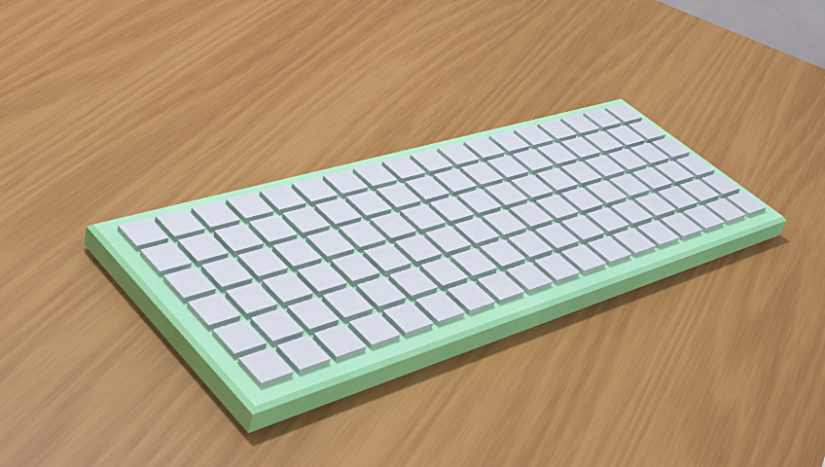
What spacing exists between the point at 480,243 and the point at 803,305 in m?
0.18

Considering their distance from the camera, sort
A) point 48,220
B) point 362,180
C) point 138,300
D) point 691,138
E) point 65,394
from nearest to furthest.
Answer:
point 65,394 → point 138,300 → point 48,220 → point 362,180 → point 691,138

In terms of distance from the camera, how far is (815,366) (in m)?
0.68

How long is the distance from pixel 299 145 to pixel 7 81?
152 mm

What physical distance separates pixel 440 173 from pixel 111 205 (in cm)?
16.6

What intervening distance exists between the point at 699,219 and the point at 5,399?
37.4 cm

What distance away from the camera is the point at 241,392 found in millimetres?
547

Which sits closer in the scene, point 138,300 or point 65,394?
point 65,394

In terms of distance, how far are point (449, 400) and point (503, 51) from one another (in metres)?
0.34

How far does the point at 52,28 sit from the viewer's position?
2.519ft

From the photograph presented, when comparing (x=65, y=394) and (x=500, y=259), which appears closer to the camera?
(x=65, y=394)

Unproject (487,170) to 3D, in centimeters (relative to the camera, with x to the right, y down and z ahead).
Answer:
(3.9, -3.2, 72.3)

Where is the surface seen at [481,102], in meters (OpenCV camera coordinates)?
(0.040, -0.077, 0.818)

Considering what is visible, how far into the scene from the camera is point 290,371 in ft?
1.83

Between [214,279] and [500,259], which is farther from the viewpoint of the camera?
[500,259]

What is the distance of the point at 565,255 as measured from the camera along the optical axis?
2.219 ft

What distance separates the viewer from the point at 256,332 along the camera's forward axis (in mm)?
574

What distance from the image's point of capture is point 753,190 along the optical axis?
0.81 metres

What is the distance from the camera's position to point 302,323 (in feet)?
1.93

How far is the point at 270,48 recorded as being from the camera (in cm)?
81.0

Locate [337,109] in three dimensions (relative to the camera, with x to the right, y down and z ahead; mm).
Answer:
(-42, -68, 771)

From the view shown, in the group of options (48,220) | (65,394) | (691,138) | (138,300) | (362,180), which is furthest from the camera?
(691,138)

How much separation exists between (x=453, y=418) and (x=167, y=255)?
14.1 centimetres
